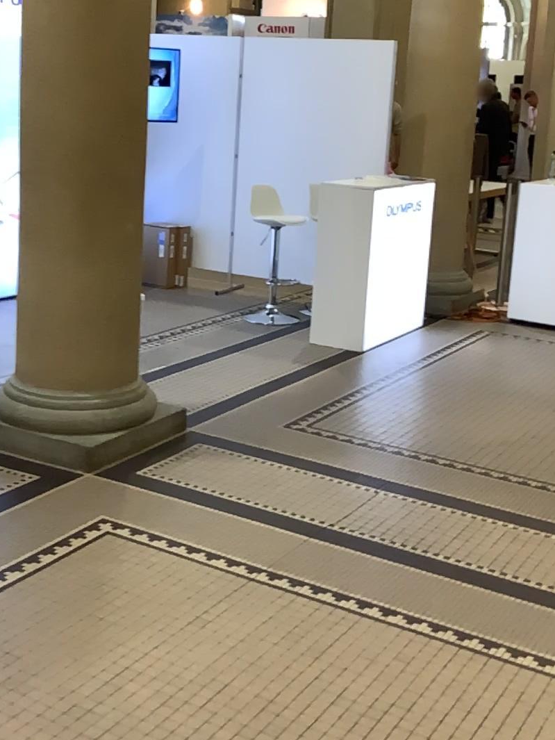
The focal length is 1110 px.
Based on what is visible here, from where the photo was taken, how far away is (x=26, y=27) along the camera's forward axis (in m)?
4.24

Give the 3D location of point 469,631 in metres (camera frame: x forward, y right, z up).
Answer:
(3.41, 0.57, -0.77)

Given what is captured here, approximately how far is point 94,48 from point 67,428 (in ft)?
5.07

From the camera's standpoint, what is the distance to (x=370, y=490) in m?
4.48

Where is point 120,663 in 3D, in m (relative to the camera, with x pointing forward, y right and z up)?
(3.10, -0.43, -0.79)

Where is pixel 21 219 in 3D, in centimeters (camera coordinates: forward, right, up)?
(447, -104, 61)

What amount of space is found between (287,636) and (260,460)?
150cm

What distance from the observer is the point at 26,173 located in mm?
4403

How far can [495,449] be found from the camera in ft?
16.6

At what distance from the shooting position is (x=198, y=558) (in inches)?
149

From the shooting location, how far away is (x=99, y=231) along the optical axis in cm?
451

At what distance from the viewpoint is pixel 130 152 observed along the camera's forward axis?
4488 mm

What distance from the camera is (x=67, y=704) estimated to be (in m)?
2.88

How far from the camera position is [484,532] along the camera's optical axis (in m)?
4.15
